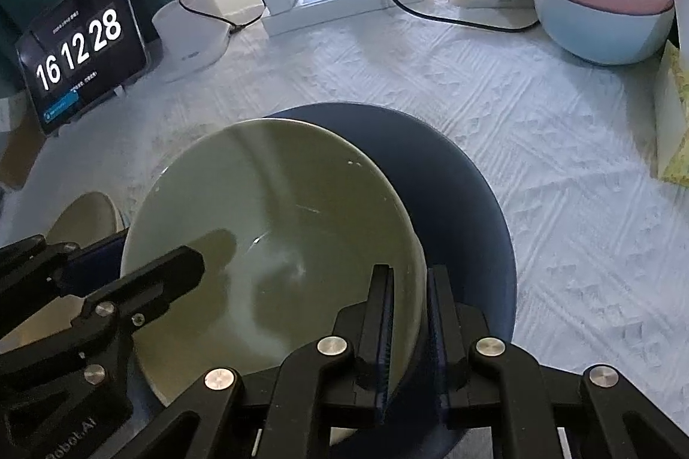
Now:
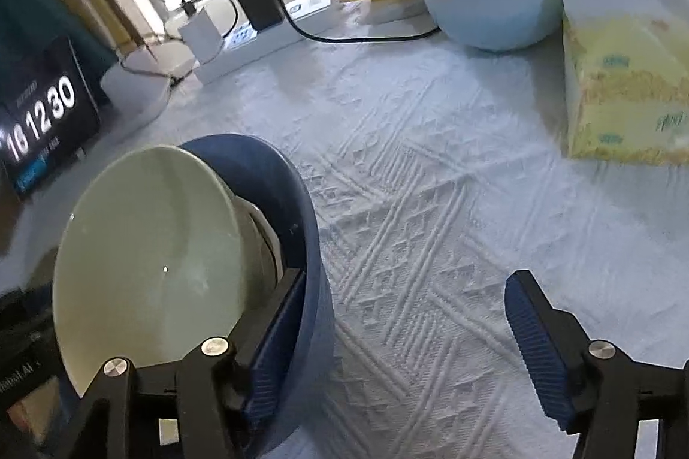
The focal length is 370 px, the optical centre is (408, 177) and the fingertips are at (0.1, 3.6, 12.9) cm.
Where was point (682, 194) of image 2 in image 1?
out of view
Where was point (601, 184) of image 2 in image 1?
[680, 208]
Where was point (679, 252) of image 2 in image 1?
out of view
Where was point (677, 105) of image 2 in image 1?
out of view
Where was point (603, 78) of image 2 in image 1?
out of view
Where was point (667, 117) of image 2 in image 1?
out of view
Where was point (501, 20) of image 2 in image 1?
[610, 37]
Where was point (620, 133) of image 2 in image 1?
out of view
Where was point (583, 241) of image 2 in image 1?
[665, 256]
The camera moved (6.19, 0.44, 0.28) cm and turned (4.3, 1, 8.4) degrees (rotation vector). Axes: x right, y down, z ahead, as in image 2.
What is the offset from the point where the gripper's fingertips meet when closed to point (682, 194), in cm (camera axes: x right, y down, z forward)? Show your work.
In image 1: out of view, so can't triangulate
Depth by eye ≈ 16.1 cm
Right of the camera ≈ 15.0 cm
Down from the camera ≈ 0.9 cm
From the fingertips = (right, down, depth) - fingertips = (15.0, 0.9, 16.1) - (0.1, 3.6, 12.9) = (14.9, -2.7, 3.2) cm
Would the fingertips close on that exact spot? no
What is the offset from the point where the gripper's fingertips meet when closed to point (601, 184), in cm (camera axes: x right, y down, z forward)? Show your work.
In image 1: (680, 208)
Lens distortion: too large to triangulate
Depth by eye ≈ 18.1 cm
Right of the camera ≈ 10.5 cm
Down from the camera ≈ 0.3 cm
From the fingertips = (right, down, depth) - fingertips = (10.5, 0.3, 18.1) - (0.1, 3.6, 12.9) = (10.4, -3.3, 5.2) cm
Would the fingertips close on that exact spot? no
